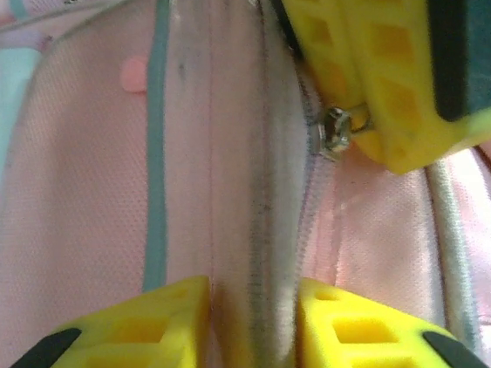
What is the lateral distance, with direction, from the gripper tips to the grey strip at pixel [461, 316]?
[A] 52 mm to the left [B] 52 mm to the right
B
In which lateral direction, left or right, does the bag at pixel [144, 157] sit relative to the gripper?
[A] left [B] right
A
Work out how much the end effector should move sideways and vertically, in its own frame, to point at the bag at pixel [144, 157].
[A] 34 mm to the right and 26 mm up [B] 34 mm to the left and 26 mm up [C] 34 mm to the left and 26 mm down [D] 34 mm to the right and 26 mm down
B
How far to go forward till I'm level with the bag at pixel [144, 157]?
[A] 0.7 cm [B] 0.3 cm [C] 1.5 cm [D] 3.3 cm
D
